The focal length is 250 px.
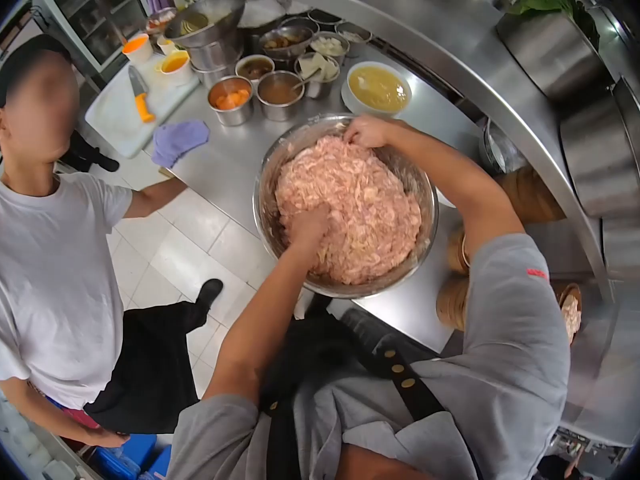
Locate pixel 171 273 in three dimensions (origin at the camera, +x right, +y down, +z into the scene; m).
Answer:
(-0.887, 0.203, 1.282)

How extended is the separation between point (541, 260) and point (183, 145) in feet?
2.435

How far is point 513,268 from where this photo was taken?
18.9 centimetres

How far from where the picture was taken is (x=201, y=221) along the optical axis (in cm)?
136.9

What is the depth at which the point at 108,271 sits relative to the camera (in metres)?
0.375

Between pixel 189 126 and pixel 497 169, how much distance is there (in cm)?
90.2

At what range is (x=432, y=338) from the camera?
0.617m

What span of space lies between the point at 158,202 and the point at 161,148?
0.630 feet

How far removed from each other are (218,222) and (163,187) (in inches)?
30.84

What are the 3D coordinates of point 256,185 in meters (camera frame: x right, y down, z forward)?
(-0.123, -0.105, 0.461)

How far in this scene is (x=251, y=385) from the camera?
0.255 meters

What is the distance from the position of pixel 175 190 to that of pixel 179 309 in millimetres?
470

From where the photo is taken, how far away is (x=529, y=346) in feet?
0.411

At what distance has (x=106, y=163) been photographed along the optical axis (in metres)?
1.249

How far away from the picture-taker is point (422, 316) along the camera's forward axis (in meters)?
0.641

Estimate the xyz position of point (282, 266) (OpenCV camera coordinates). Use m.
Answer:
(-0.058, 0.040, 0.375)

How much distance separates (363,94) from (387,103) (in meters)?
0.072

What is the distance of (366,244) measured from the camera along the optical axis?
49.5 centimetres
